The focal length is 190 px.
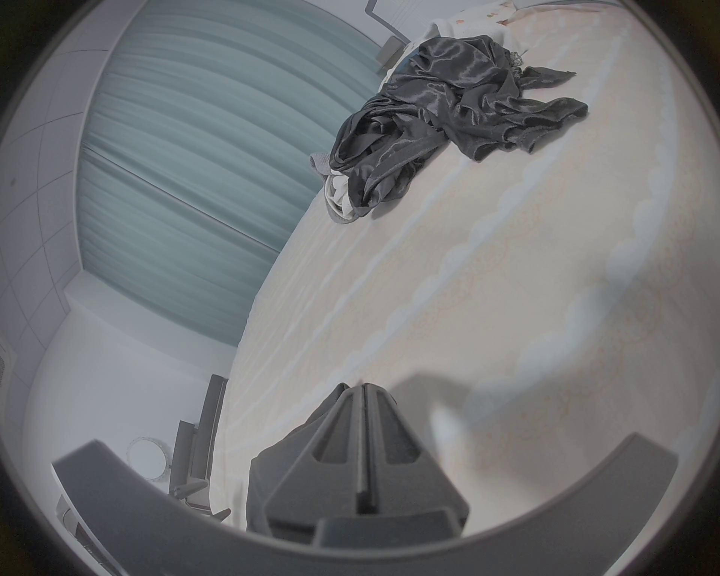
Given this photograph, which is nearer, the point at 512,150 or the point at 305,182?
the point at 512,150

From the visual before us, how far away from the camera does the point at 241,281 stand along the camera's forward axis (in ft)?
5.519

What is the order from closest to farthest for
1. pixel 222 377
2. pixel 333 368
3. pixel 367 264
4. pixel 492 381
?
pixel 492 381 → pixel 333 368 → pixel 367 264 → pixel 222 377

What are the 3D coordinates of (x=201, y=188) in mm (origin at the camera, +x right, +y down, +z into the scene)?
(-1202, -765, 1112)

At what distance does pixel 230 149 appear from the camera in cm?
100.9

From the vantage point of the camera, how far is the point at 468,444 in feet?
0.214

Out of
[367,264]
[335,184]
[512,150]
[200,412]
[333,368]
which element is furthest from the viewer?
[200,412]

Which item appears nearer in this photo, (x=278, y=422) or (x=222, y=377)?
(x=278, y=422)

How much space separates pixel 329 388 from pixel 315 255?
297 millimetres

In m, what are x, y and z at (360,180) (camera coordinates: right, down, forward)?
(0.001, -0.134, 0.220)

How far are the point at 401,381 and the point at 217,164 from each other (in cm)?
169.5

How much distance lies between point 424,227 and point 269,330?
1.554 ft

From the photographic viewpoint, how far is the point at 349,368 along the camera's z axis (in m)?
0.156

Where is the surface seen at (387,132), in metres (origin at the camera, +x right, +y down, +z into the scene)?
(0.035, -0.203, 0.208)

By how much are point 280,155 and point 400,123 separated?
4.305ft

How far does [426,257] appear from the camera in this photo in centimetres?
14.0

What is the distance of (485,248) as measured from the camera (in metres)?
0.102

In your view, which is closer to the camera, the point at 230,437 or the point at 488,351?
the point at 488,351

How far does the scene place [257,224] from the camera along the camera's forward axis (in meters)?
1.389

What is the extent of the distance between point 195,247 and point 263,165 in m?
0.957

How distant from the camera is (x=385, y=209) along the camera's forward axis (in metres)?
0.229

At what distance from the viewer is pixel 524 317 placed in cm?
7.1

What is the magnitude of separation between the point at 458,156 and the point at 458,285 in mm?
139
